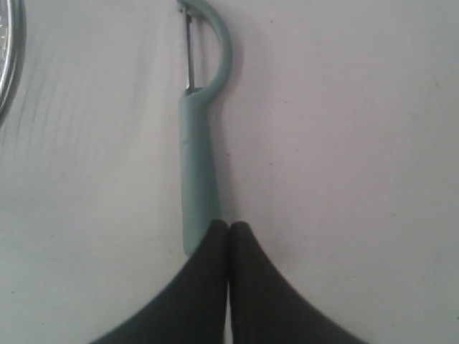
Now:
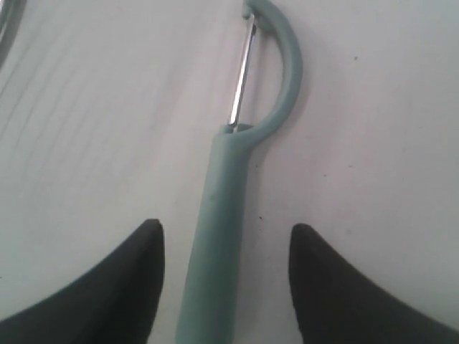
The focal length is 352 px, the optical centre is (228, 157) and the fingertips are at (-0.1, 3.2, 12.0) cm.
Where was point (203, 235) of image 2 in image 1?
[186, 170]
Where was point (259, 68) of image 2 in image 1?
[202, 47]
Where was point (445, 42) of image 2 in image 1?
out of view
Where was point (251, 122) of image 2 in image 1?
[204, 85]
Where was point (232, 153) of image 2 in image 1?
[194, 107]
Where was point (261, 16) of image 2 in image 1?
[191, 7]
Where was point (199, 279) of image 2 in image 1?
[189, 201]
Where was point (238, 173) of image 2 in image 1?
[202, 122]
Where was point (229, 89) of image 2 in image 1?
[182, 66]
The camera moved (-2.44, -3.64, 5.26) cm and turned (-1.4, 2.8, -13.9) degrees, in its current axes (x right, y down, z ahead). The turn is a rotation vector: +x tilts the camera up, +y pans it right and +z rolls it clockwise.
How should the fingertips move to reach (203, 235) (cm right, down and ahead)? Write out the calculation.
In image 1: (186, 170)
Lens distortion: small
With the camera's turn undone = (186, 170) rotated by (1.4, -2.8, 13.9) degrees = (168, 149)
Parallax in y = 149 − 235 = -86 px
Pixels from centre = 149 − 157 = -8 px
Depth = (focal length × move down − pixels from centre × move ahead) / parallax = (352 × (-3.64) − (-8) × 5.26) / (-86) = (-1281.28 − (-42.08)) / (-86) = -1239.2 / (-86) = 14.4 cm
Right of the camera = (x − centre x) × depth / focal length = (203 − 228) × 14.4 / 352 = -1.0 cm
Down from the camera = (y − centre y) × depth / focal length = (235 − 157) × 14.4 / 352 = 3.2 cm
Offset = (right, down, depth) − fingertips = (-1.0, 3.2, 14.4) − (-0.1, 3.2, 12.0) = (-0.9, 0.0, 2.4) cm
Is that point where the fingertips would close? no
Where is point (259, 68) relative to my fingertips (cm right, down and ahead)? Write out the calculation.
In image 1: (202, 47)
Lens distortion: small
With the camera's turn undone = (202, 47) rotated by (1.4, -2.8, 13.9) degrees = (213, 32)
Parallax in x = 213 − 259 = -46 px
Pixels from centre = 213 − 228 = -15 px
Depth = (focal length × move right − pixels from centre × move ahead) / parallax = (352 × (-2.44) − (-15) × 5.26) / (-46) = (-858.88 − (-78.9)) / (-46) = -779.98 / (-46) = 17.0 cm
Right of the camera = (x − centre x) × depth / focal length = (259 − 228) × 17.0 / 352 = 1.5 cm
Down from the camera = (y − centre y) × depth / focal length = (68 − 157) × 17.0 / 352 = -4.3 cm
Offset = (right, down, depth) − fingertips = (1.5, -4.3, 17.0) − (-0.1, 3.2, 12.0) = (1.6, -7.5, 5.0) cm
Is that point where the fingertips would close? no
